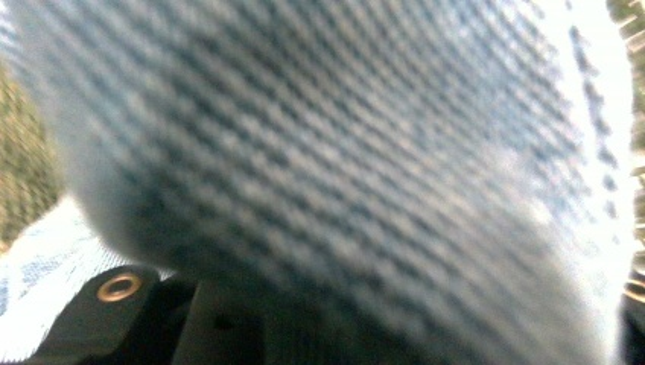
[request] What distance separates the spot at (405, 113) from the camera?
[reply] 6.2 cm
[request] Need depth of the denim located at (341, 152) from the camera.
[reply] 5.8 cm
[request] The spot at (400, 130) — depth?
[reply] 6.1 cm
[request] What distance is the spot at (289, 149) from the camera at?
[reply] 5.7 cm
